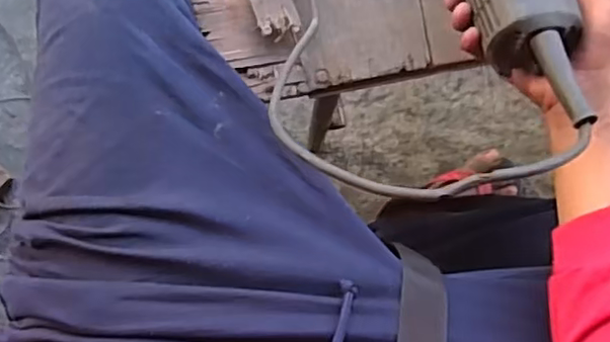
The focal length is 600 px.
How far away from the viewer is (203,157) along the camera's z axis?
42.5 cm

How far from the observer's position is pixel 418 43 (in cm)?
52.2

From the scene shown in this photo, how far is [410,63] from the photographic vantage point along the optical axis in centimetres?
51.8

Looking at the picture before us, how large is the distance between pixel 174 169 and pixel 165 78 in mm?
69

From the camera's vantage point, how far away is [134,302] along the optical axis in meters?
0.37

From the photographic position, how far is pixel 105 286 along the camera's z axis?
1.201 ft

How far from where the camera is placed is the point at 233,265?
406 millimetres

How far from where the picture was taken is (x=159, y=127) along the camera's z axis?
0.42 m

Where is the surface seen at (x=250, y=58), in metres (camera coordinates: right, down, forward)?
(-0.050, -0.099, 0.527)

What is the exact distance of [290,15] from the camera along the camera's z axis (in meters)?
0.52

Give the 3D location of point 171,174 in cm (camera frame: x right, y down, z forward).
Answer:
(-9.5, 0.2, 41.0)

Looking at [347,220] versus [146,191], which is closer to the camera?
[146,191]

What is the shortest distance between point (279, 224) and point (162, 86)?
0.13 metres

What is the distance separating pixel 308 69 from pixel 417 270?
194 mm

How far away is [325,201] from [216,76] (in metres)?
0.12

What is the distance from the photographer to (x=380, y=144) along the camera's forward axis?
912 mm

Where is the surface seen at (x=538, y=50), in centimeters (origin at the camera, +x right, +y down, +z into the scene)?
(14.1, -7.5, 40.3)

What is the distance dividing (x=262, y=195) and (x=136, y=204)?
0.298ft

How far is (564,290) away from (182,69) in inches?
11.40
